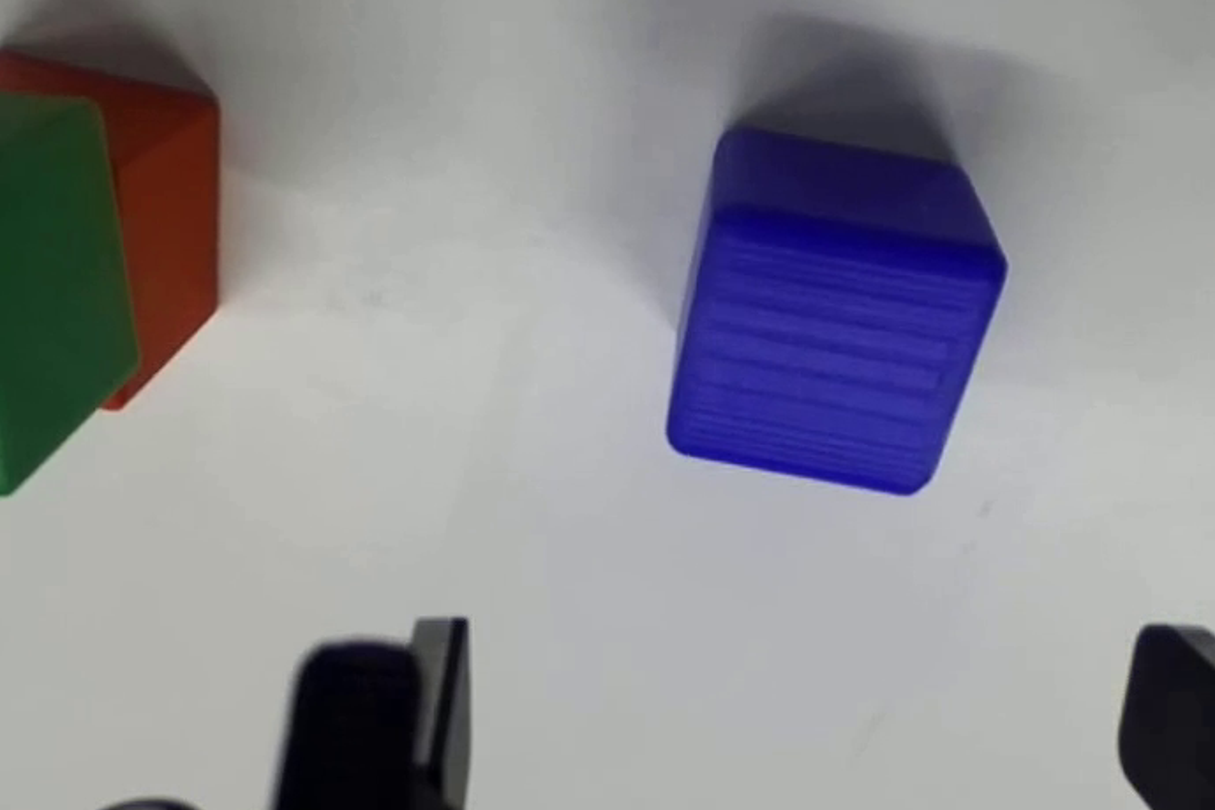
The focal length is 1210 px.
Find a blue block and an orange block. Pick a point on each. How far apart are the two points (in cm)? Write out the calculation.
Blue block: at (852, 265), depth ≈ 20.1 cm
Orange block: at (163, 120), depth ≈ 23.6 cm
Offset across the image ≈ 13.1 cm
Depth offset = 23.6 - 20.1 = 3.5 cm
Total distance = sqrt(offset across the image^2 + depth offset^2) = sqrt(13.1^2 + 3.5^2) = 13.6 cm
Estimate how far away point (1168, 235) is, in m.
0.241
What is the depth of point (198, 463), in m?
0.302
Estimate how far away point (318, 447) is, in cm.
29.5
